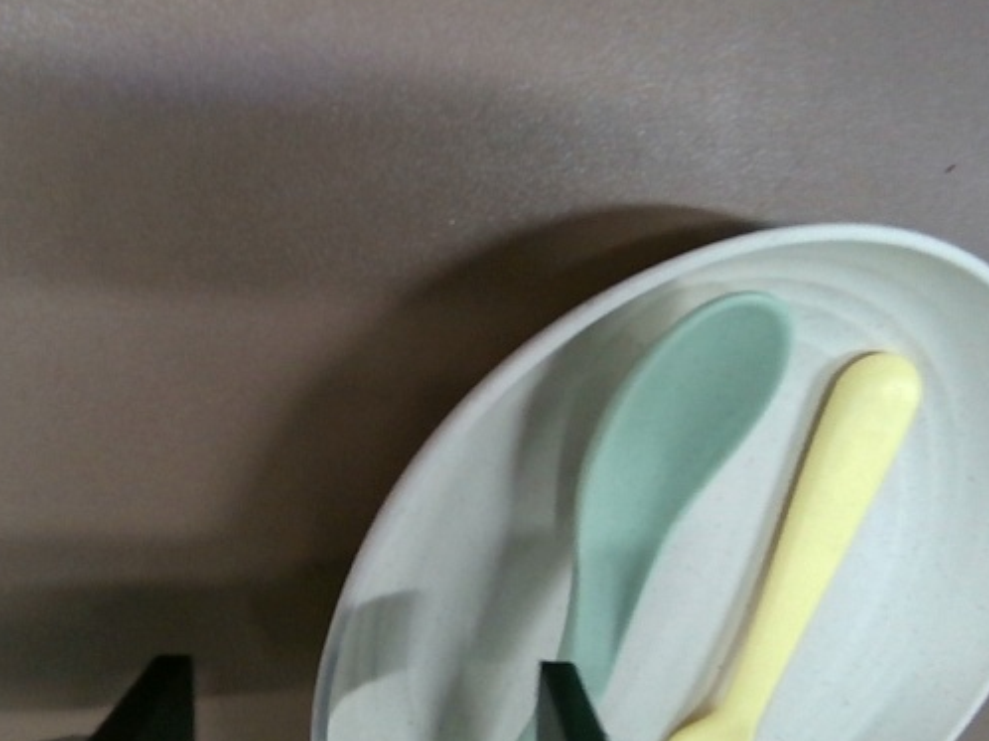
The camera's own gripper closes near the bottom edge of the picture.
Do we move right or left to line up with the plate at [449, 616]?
right
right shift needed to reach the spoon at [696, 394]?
yes
